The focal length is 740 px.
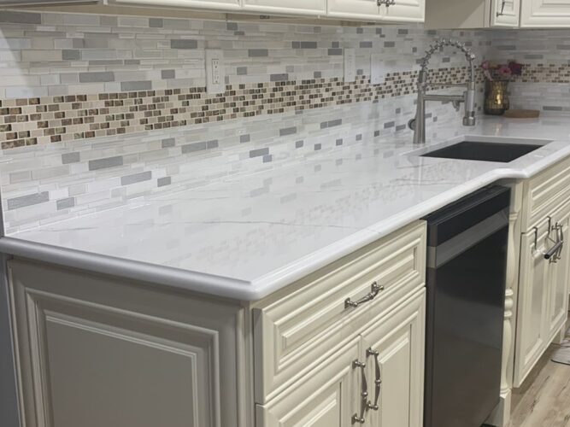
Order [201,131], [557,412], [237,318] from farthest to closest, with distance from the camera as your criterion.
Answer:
[557,412]
[201,131]
[237,318]

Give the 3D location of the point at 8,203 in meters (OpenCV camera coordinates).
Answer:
(-0.55, -0.02, 1.49)

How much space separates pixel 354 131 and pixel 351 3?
0.81 meters

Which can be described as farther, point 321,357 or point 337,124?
point 337,124

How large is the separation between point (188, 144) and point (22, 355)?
0.68 m

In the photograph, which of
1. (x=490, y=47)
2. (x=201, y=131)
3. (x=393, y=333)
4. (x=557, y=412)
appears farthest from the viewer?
(x=490, y=47)

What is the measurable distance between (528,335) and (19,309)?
5.69 feet

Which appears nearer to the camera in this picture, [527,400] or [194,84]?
[194,84]

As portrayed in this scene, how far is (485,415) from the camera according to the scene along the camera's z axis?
2273 millimetres

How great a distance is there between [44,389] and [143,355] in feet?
1.02

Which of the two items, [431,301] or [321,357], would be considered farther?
[431,301]

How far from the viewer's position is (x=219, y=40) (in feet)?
6.54

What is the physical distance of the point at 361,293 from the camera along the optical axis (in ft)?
4.99

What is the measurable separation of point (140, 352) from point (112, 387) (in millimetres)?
116

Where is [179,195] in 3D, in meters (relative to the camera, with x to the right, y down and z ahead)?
(-0.26, -0.05, 1.88)

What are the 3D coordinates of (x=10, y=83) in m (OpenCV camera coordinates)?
(-0.54, -0.26, 1.48)

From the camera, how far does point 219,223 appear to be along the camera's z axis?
157cm

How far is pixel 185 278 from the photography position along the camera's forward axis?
1.21 meters

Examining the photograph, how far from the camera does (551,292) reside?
2.76 meters

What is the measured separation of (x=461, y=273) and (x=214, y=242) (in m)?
0.80

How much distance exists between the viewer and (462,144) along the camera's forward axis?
302 centimetres

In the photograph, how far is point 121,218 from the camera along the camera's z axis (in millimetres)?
1650

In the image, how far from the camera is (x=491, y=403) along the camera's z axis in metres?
2.32
